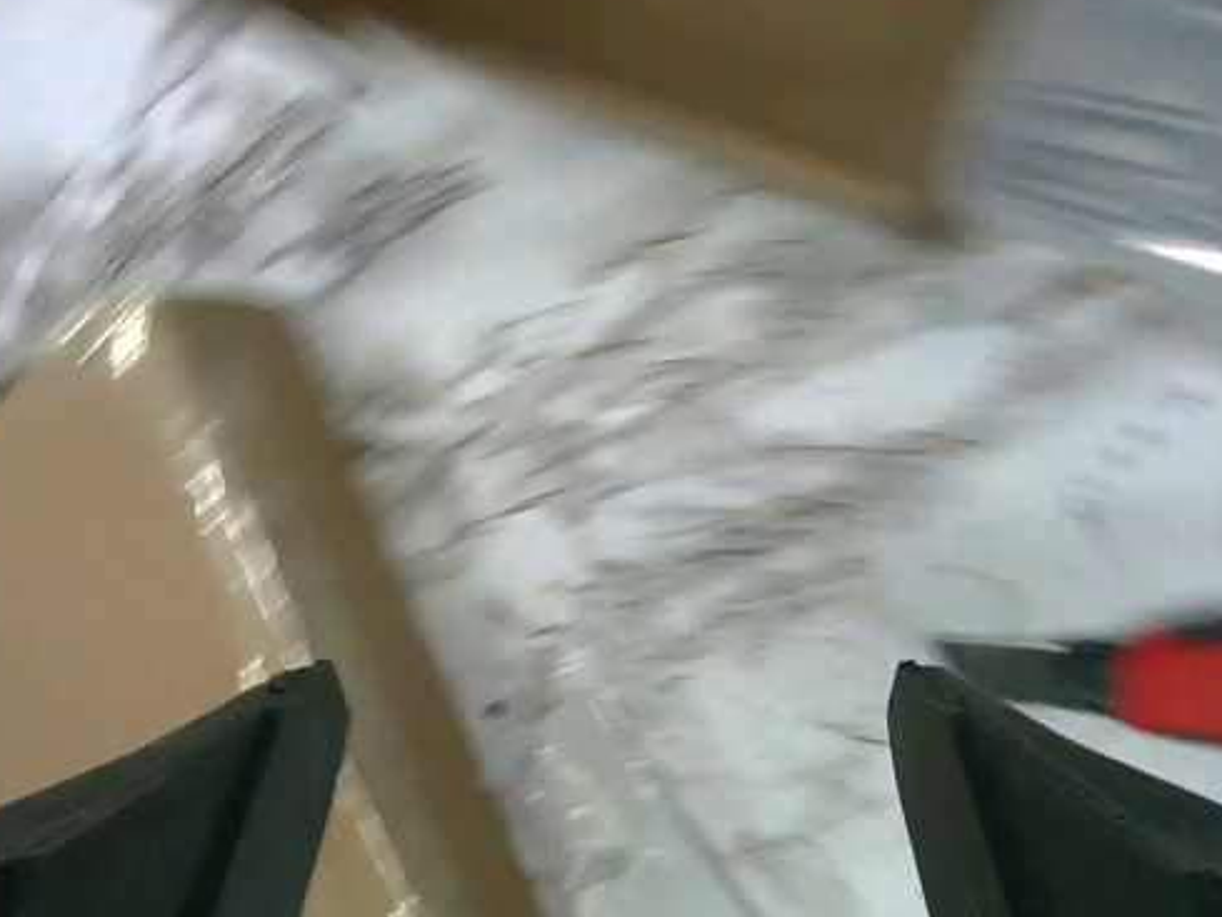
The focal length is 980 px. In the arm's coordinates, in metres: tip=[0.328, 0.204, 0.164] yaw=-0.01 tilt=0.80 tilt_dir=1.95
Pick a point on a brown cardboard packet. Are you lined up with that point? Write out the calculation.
Brown cardboard packet: pixel (136, 535)
Where the gripper would land, going straight down: (819, 565)
Gap right in the image ≈ -0.194 m
Gap up in the image ≈ 0.010 m
Image right, in the arm's axes = (cos(yaw), sin(yaw)) = (cos(-0.01), sin(-0.01)) = (1.000, -0.010)
Image up, in the arm's axes = (-sin(yaw), cos(yaw)) = (0.010, 1.000)
Move = gap right × image right + gap up × image up = -0.194 × (1.000, -0.010) + 0.010 × (0.010, 1.000) = (-0.194, 0.012) m
Target = tip + move = (0.328, 0.204) + (-0.194, 0.012) = (0.134, 0.216) m
Length of the move = √((-0.194)² + 0.012²) = 0.194 m
Lined up (within 0.02 m)? 0.194 ≥ 0.02, so no
